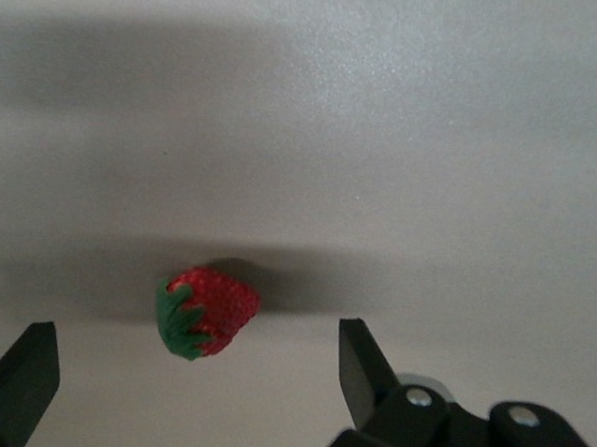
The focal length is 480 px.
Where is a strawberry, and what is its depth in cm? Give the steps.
Location: (204, 307)
Opposite edges: (166, 344), (228, 276)
Span in pixels = √((228 - 166)² + (344 - 276)²) = 92 px
Physical span ≈ 3.3 cm
Distance = focal length · physical span / span in pixels = 480 · 3.3 / 92 = 17.2 cm
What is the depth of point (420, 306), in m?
0.195
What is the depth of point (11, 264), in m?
0.193
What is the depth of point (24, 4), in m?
0.173
